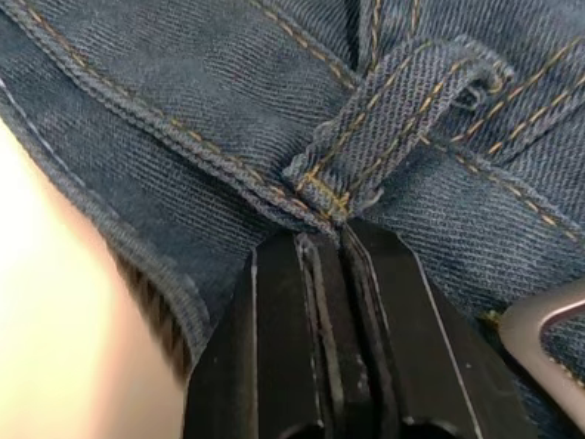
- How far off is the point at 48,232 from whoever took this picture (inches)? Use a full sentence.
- From the viewpoint of this photo, the point at 48,232 is 3.9 inches away.
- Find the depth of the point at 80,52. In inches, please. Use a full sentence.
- The camera sees the point at 80,52 at a depth of 4.3 inches.
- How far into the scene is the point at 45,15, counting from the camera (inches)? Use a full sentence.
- From where the picture was taken, the point at 45,15 is about 4.5 inches away.
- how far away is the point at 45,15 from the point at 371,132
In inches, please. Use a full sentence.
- The straight-line distance between the point at 371,132 and the point at 45,15 is 2.8 inches.
